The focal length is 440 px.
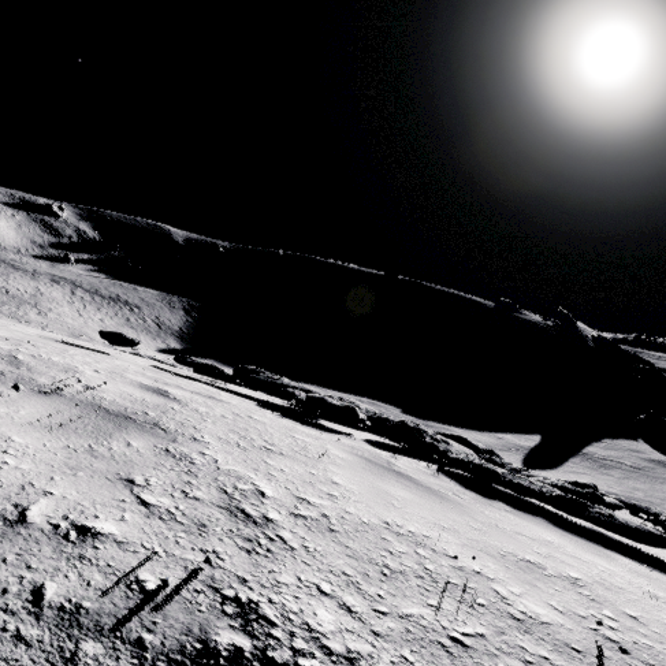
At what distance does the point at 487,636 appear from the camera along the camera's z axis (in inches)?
71.7

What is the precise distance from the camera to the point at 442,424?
56.7 m

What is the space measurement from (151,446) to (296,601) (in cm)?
145

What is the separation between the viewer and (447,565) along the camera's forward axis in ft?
7.79

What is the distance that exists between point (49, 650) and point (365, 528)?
5.78ft

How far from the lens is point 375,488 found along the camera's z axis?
3.30 m

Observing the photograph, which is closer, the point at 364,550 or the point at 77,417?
the point at 364,550

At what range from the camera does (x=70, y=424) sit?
8.24 feet

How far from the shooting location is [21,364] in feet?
11.1

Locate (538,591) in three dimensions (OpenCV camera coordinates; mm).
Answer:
(1131, 1454, 2444)

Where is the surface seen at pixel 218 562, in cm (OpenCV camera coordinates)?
(-47, 93, 166)

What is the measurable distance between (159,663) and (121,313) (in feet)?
256

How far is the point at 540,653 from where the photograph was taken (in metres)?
1.84

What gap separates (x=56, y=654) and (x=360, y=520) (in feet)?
5.96

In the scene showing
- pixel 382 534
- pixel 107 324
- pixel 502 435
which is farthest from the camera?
pixel 107 324

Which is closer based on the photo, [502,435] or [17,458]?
[17,458]

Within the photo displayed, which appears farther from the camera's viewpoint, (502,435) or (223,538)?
(502,435)

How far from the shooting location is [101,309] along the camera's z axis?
224ft

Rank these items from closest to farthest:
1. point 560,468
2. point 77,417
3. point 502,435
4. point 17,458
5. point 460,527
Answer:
point 17,458 < point 77,417 < point 460,527 < point 560,468 < point 502,435

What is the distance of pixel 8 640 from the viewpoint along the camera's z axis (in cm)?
101

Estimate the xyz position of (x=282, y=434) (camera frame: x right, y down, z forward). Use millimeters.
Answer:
(-501, 997, 4122)

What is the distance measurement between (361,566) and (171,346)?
69.4m

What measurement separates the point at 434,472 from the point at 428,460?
1.30 metres
